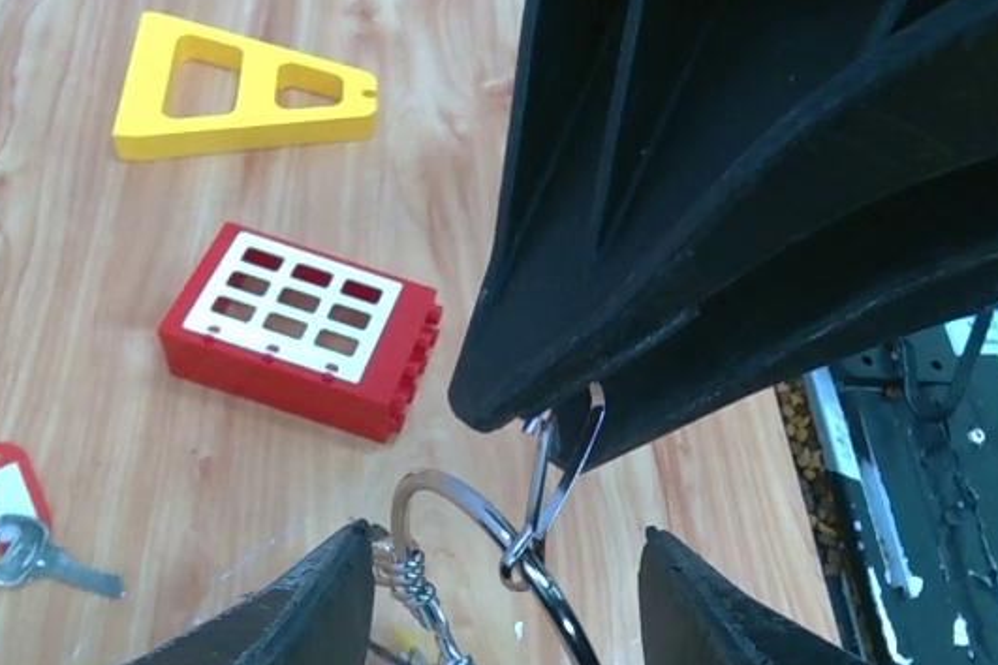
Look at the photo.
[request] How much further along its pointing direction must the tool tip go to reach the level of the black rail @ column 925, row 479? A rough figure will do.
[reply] 15 centimeters
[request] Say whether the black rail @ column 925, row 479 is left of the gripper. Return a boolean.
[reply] False
